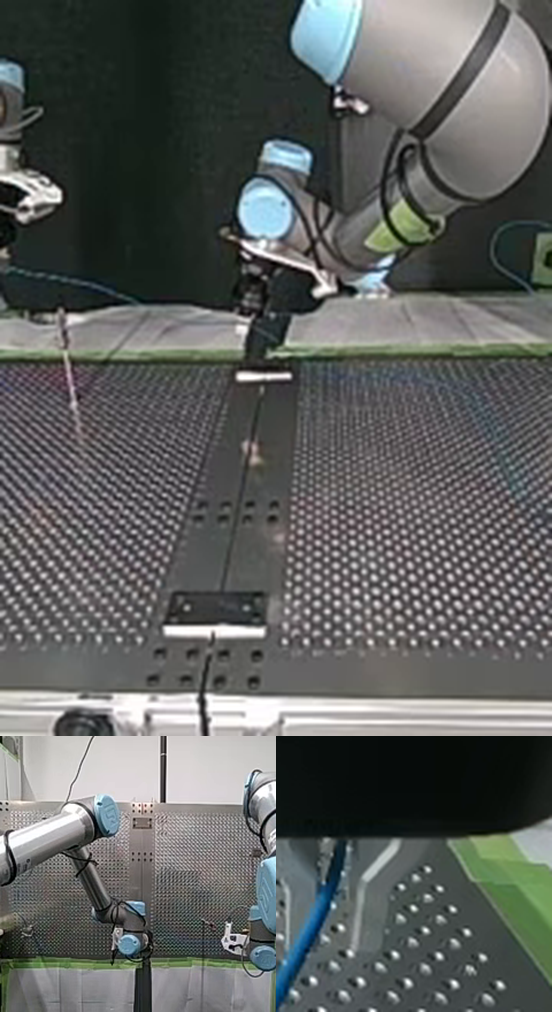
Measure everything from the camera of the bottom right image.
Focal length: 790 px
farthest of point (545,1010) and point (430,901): Point (430,901)
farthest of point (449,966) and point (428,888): Point (428,888)
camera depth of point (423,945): 0.35 m
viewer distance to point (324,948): 0.33 m
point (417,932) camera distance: 0.36 m
